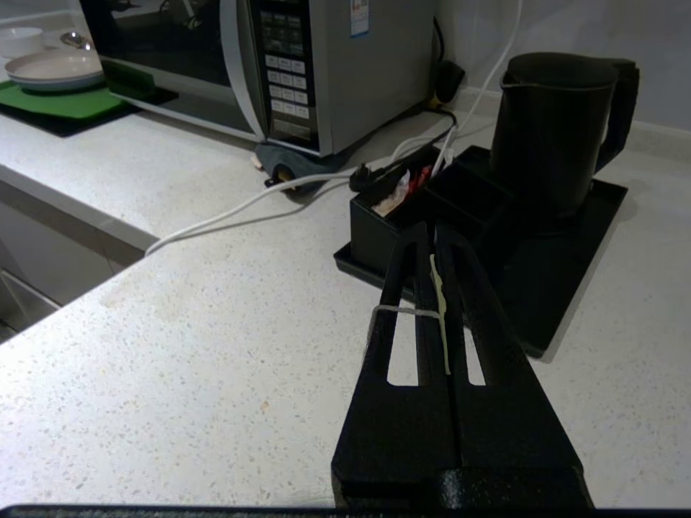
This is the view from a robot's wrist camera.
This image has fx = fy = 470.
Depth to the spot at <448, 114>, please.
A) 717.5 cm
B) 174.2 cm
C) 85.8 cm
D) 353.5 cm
C
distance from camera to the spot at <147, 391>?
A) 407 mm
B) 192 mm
A
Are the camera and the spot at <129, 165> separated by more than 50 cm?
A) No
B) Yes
B
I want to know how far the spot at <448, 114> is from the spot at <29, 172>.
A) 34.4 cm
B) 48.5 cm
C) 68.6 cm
C
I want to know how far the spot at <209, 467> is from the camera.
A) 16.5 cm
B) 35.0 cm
B
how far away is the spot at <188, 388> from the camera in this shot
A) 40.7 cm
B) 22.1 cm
A
